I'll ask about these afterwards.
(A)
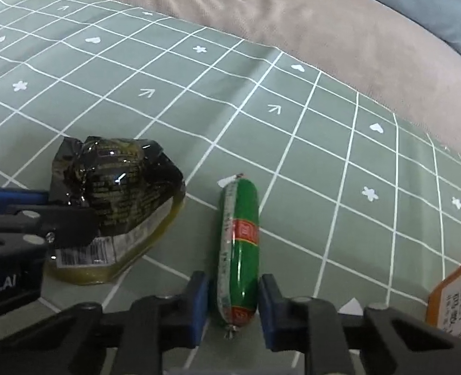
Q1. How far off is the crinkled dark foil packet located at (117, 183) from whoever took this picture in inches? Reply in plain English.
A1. Maybe 6.1 inches.

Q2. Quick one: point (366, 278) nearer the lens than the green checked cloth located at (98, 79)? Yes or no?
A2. yes

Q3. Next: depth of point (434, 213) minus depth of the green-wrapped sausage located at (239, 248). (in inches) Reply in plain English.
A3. Just about 4.3 inches.

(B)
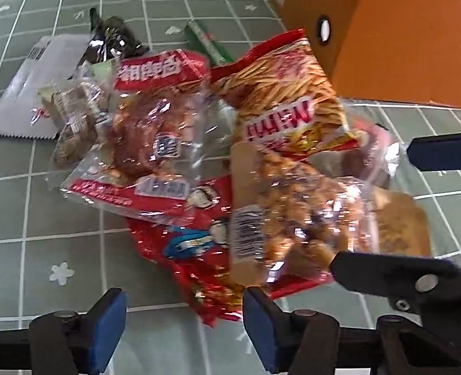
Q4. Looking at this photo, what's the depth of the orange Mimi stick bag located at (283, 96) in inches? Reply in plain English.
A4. Maybe 9.4 inches.

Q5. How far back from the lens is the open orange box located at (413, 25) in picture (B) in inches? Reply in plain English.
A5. 10.9 inches from the camera.

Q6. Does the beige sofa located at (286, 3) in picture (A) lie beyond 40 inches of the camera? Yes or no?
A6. no

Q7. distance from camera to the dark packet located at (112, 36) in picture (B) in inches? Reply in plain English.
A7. Close to 11.5 inches.

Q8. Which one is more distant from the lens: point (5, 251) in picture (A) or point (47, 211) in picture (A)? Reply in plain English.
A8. Point (47, 211) in picture (A).

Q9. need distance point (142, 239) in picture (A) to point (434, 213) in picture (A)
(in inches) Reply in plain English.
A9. ~8.9 inches

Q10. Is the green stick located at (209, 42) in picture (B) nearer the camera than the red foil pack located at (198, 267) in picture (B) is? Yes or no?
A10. no

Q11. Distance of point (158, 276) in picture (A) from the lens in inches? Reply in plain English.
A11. 6.6 inches.

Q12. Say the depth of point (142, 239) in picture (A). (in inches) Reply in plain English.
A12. Roughly 6.5 inches.

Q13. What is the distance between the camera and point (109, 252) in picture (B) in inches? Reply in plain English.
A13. Maybe 8.3 inches.

